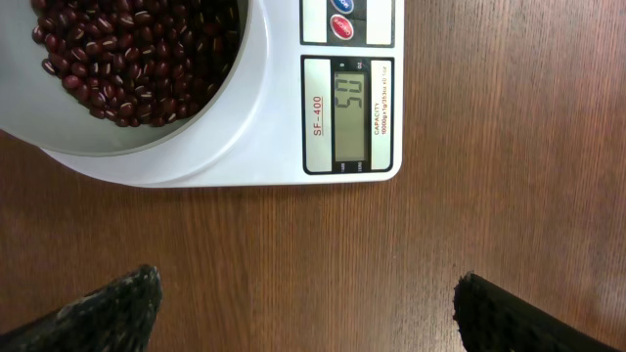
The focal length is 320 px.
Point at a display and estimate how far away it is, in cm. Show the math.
Pixel: (350, 148)
Endpoints: (349, 72), (350, 160)
Size in pixels = √((350 − 349)² + (160 − 72)²) = 88 px
Physical size ≈ 5.2 cm
Depth = focal length × physical size ÷ size in pixels = 320 × 5.2 ÷ 88 = 18.9 cm
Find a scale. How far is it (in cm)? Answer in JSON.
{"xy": [298, 126], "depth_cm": 18.5}
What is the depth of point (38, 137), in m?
0.123
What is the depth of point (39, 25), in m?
0.148
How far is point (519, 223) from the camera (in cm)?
22.4
